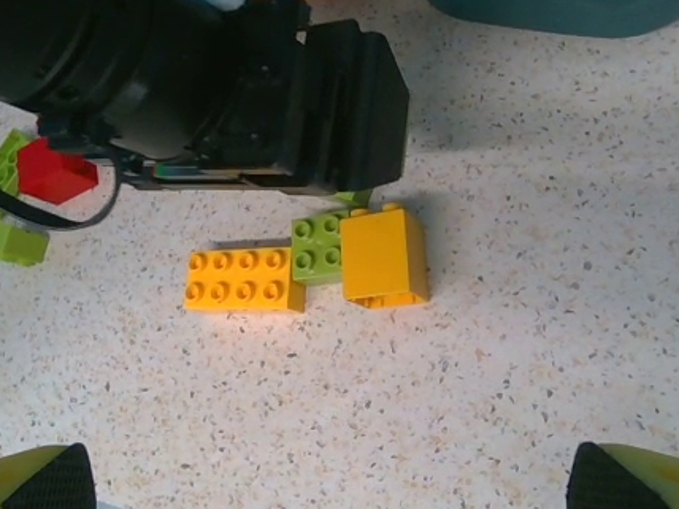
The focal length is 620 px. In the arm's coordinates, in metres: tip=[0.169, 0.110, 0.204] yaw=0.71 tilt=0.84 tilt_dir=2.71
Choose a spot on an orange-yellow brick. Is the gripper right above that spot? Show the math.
Orange-yellow brick: pixel (229, 279)
Where the gripper would land: (522, 441)
Offset right in the picture: about -0.137 m
Offset up in the picture: about 0.081 m
Picture right, in the arm's axes = (cos(yaw), sin(yaw)) = (cos(0.71), sin(0.71)) = (0.758, 0.652)
Picture up, in the arm's axes = (-sin(yaw), cos(yaw)) = (-0.652, 0.758)
Move = offset right * picture right + offset up * picture up = -0.137 * (0.758, 0.652) + 0.081 * (-0.652, 0.758) = (-0.157, -0.028) m
Goal = tip + move = (0.169, 0.110) + (-0.157, -0.028) = (0.012, 0.082) m
Length of the move = sqrt((-0.157)^2 + (-0.028)^2) = 0.159 m
Lined up (within 0.02 m)? 0.159 >= 0.02, so no
